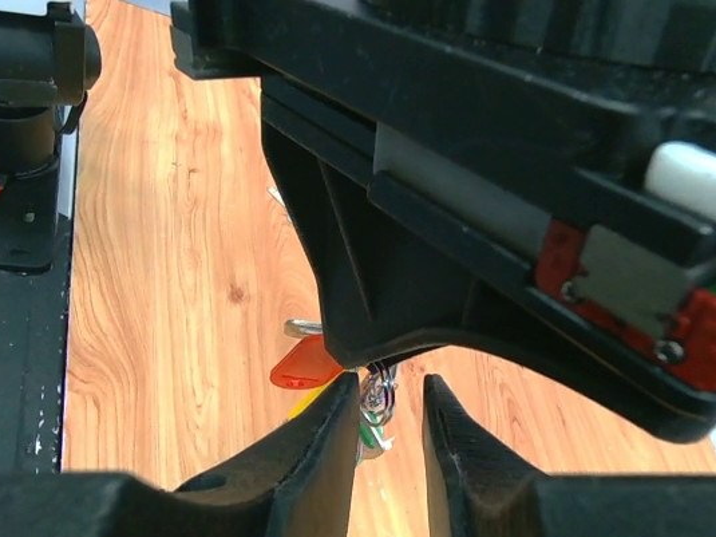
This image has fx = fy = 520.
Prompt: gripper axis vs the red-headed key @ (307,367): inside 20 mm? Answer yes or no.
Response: No

